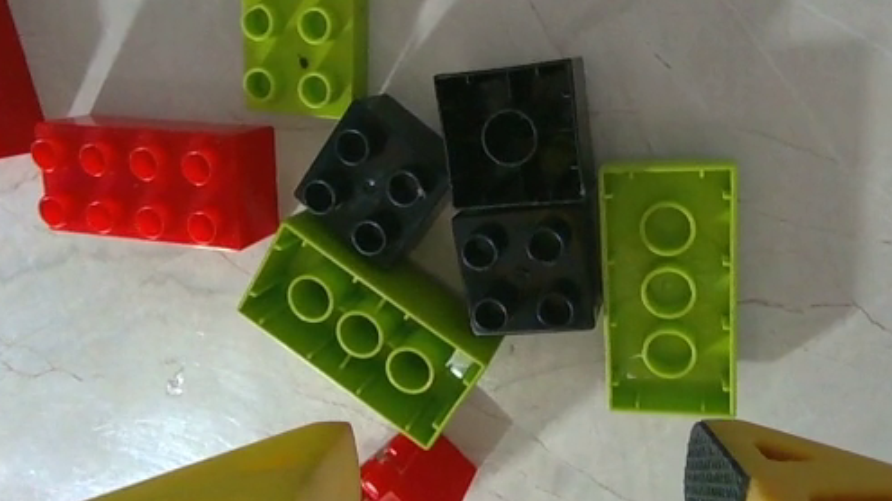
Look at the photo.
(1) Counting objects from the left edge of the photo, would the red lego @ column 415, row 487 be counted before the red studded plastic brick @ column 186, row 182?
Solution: no
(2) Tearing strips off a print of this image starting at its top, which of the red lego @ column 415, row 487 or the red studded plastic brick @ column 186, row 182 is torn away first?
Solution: the red studded plastic brick
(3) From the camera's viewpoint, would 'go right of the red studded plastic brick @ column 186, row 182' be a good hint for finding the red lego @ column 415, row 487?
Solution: yes
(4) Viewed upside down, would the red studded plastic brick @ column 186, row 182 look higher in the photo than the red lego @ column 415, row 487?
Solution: no
